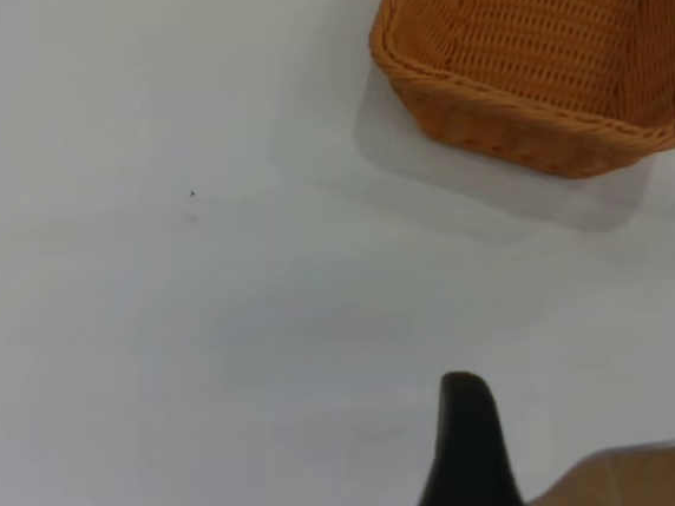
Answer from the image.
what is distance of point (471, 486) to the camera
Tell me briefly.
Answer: 9.1 centimetres from the camera.
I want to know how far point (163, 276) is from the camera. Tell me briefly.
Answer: Somewhere near 47.0 centimetres.
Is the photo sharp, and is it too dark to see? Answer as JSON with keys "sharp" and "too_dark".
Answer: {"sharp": false, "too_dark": false}
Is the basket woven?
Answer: Yes, it has a woven texture
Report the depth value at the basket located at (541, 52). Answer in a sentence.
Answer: It's roughly 53.4 centimetres from the lens.
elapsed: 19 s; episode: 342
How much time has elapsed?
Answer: 19 s
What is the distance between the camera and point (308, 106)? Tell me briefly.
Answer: Depth: 52.9 centimetres.
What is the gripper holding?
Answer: Nothing clearly visible
